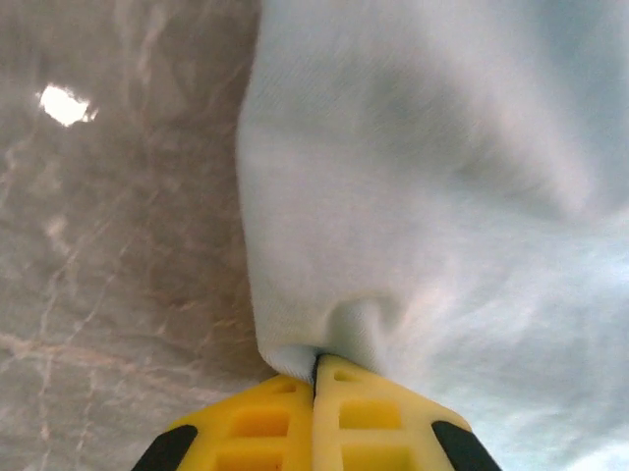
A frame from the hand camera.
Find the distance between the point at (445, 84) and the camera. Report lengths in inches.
approximately 2.7 in
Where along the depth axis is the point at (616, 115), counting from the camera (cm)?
approximately 7.6 cm
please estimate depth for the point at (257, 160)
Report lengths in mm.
approximately 71 mm
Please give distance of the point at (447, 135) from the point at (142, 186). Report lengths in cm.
approximately 5.9 cm
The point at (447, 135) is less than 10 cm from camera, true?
yes
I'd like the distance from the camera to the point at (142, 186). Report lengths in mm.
approximately 72 mm
